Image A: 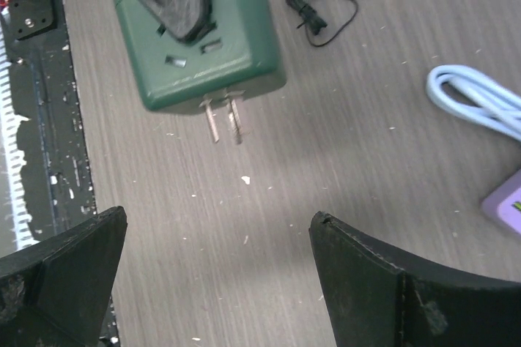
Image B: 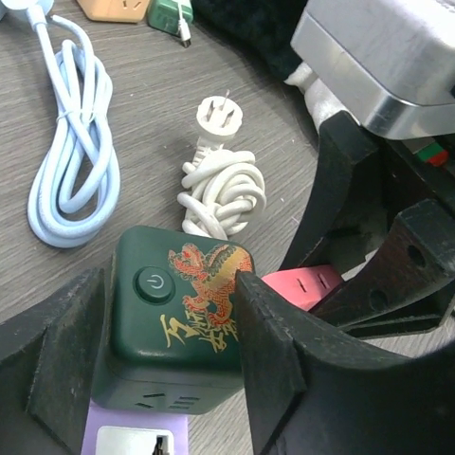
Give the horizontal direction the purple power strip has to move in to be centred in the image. right
